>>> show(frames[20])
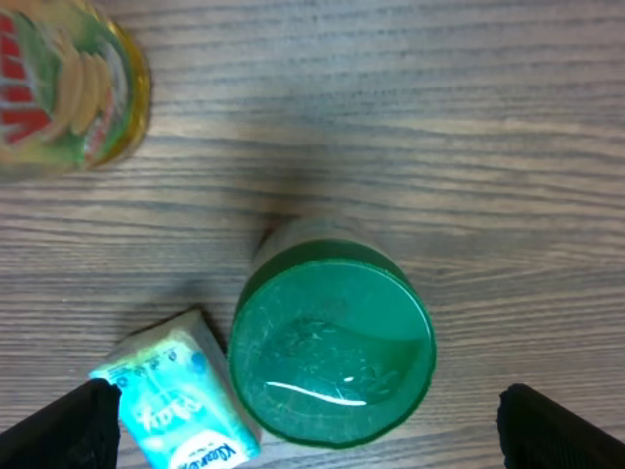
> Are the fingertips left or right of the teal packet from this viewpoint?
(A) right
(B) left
A
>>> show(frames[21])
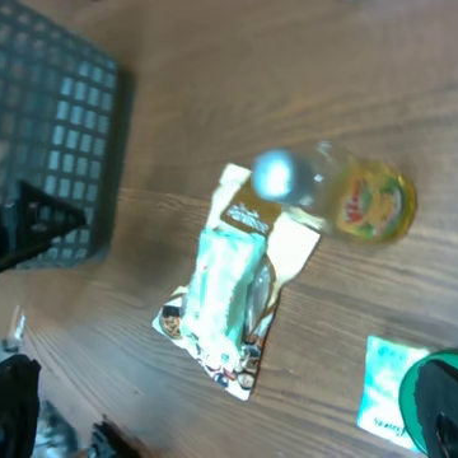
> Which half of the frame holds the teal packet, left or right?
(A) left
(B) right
B
